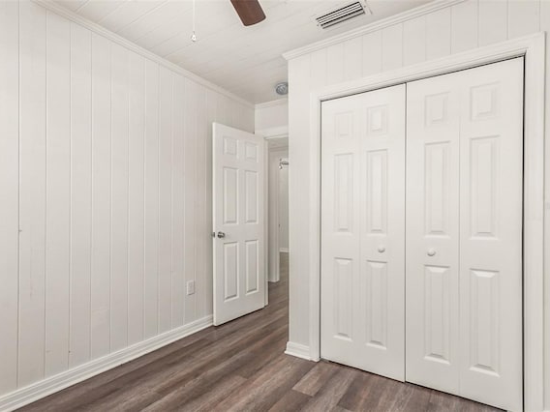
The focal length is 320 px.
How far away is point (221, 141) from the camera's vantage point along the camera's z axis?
317cm

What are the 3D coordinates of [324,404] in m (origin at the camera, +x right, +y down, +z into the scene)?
(0.30, 1.20, 1.90)

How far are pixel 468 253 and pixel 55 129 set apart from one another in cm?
274

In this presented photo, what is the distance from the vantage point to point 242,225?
11.2ft

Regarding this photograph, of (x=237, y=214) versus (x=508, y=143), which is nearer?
(x=508, y=143)

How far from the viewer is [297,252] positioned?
2.57 m

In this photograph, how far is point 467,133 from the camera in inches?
77.0

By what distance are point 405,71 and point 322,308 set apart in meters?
1.81

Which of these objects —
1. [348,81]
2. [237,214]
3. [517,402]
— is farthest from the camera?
[237,214]

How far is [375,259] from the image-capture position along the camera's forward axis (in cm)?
226

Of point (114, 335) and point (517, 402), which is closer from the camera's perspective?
point (517, 402)

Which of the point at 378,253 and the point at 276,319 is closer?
the point at 378,253

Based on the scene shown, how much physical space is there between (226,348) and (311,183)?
1564 mm

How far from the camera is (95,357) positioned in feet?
7.38

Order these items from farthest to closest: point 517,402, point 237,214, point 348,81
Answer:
1. point 237,214
2. point 348,81
3. point 517,402

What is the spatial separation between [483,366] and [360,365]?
30.2 inches

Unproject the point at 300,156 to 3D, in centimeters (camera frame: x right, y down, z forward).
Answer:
(21, -40, 255)

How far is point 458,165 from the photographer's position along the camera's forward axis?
6.52 feet

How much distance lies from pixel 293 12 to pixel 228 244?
2127mm

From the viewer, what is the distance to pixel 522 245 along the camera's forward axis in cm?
183

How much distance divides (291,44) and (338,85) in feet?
1.68

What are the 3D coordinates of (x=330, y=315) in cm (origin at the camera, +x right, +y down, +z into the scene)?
(43, 85, 245)

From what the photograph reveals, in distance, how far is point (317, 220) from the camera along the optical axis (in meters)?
2.46
